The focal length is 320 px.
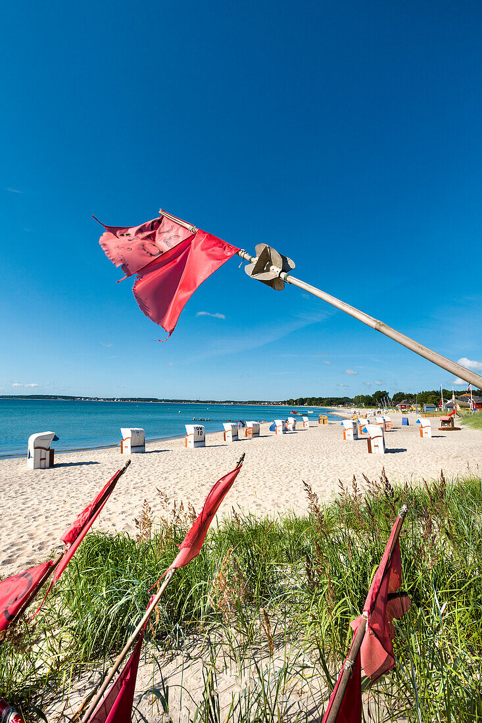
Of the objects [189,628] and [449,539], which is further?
[449,539]

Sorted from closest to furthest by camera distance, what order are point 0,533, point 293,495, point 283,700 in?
point 283,700 → point 0,533 → point 293,495

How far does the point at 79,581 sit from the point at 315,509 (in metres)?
2.38

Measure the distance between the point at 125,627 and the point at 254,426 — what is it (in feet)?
69.8

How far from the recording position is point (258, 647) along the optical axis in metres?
2.46

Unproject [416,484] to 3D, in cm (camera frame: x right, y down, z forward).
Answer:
(371, 259, 671)

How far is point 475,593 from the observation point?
8.29 feet

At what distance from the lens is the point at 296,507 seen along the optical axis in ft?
22.3

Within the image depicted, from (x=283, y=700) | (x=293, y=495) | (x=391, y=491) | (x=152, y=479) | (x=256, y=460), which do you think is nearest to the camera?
(x=283, y=700)

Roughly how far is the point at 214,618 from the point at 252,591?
0.42 metres

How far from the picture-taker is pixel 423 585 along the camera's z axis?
259 centimetres

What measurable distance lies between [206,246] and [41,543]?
220 inches

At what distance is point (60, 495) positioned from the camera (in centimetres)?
838

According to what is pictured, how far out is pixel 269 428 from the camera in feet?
104

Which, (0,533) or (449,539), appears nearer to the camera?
(449,539)

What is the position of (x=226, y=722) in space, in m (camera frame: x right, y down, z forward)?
(-0.07, 1.86, 1.64)

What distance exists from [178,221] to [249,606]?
3531 mm

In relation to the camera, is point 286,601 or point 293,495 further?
point 293,495

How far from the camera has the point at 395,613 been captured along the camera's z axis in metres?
1.59

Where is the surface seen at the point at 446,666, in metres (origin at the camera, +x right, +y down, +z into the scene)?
(1.19, 1.77, 1.85)

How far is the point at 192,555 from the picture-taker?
61.7 inches

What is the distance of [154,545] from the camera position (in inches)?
148

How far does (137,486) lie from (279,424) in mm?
17897
